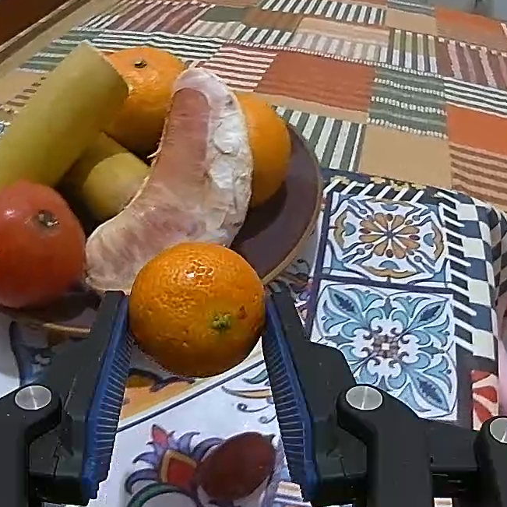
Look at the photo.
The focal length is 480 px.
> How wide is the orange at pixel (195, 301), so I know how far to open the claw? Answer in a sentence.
The orange at pixel (195, 301) measures 3.2 cm across.
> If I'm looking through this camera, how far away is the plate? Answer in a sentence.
The distance between the lens and the plate is 22.0 cm.
